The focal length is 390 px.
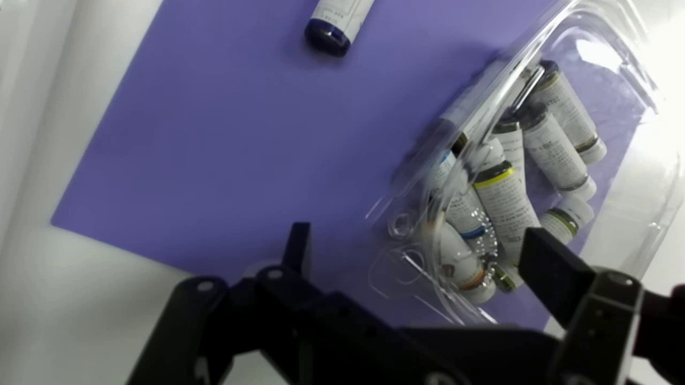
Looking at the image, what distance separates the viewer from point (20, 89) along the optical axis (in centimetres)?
14.6

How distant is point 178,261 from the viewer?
8.00 inches

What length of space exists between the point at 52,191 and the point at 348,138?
0.481 feet

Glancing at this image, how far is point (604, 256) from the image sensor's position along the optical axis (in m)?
0.33

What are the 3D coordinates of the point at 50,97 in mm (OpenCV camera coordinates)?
(-130, -43, 173)

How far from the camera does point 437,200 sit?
0.764 feet

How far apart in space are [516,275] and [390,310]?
8.4 cm

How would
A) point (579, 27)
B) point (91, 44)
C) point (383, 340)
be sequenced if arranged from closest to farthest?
point (383, 340)
point (91, 44)
point (579, 27)

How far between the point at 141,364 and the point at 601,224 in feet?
1.13

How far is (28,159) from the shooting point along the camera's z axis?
17.3cm

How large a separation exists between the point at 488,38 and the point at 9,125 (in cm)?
25.1

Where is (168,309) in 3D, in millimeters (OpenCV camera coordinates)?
(-44, 29, 98)

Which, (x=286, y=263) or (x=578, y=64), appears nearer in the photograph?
(x=286, y=263)

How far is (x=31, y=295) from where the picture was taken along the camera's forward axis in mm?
183

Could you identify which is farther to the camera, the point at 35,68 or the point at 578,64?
the point at 578,64

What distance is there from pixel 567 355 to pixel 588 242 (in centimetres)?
28.5

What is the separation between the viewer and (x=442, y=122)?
231 millimetres

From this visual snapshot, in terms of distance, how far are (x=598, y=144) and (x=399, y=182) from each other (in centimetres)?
14.6

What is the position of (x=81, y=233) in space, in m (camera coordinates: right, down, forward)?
(-0.125, 0.019, 0.186)

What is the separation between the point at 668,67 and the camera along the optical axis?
1.046 ft

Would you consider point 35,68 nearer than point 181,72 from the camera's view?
Yes

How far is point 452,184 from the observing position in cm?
22.7

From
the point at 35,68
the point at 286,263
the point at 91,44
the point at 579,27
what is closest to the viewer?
the point at 286,263
